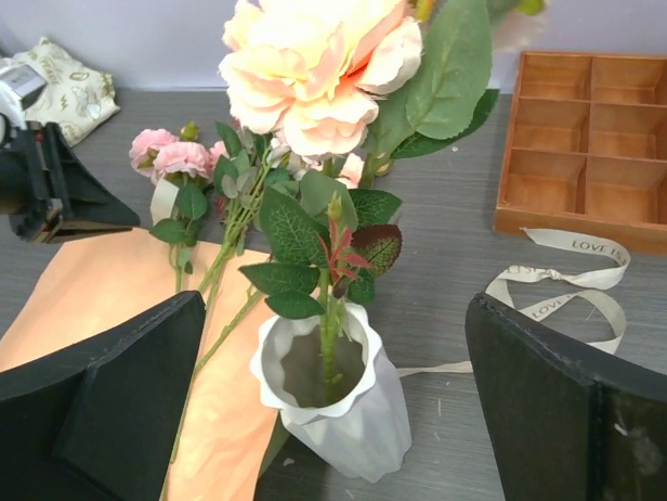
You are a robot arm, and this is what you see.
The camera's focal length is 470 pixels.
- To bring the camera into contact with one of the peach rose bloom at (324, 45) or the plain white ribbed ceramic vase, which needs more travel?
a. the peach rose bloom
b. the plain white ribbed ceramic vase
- b. the plain white ribbed ceramic vase
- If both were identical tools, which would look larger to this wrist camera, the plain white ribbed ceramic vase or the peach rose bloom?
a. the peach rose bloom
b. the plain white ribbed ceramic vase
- a. the peach rose bloom
